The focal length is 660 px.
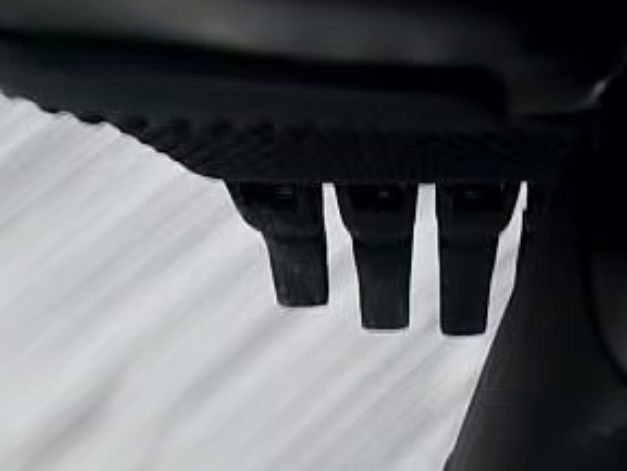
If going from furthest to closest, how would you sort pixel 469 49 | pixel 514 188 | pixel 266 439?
pixel 266 439
pixel 514 188
pixel 469 49

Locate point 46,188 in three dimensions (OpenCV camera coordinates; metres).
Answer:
(-0.243, -0.040, 0.690)

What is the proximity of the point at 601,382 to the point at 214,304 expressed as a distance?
59.8 centimetres

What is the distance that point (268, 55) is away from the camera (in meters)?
0.06

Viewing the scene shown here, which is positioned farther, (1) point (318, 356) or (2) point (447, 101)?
(1) point (318, 356)

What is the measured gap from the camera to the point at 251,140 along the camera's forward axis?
0.08 m

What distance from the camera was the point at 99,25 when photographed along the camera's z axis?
0.202 ft

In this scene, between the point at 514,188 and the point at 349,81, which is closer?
the point at 349,81

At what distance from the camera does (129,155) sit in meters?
0.69

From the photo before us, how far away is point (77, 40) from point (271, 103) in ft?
0.05

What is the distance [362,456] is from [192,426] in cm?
15.4

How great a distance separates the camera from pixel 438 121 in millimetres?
65

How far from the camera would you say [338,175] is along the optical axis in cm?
8.6

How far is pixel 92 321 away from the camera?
0.65m

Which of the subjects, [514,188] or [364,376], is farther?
[364,376]

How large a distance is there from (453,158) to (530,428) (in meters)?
0.03

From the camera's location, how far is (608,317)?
0.06 m

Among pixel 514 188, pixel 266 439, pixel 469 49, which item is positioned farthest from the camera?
pixel 266 439

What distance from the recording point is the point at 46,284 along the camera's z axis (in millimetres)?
664

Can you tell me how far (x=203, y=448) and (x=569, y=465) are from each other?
573mm

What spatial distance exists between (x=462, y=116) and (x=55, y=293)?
2.128 ft

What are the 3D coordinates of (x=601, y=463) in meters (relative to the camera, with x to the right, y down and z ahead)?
(0.031, 0.024, 0.065)

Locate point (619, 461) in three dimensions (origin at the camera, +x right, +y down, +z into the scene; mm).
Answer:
(32, 24, 64)
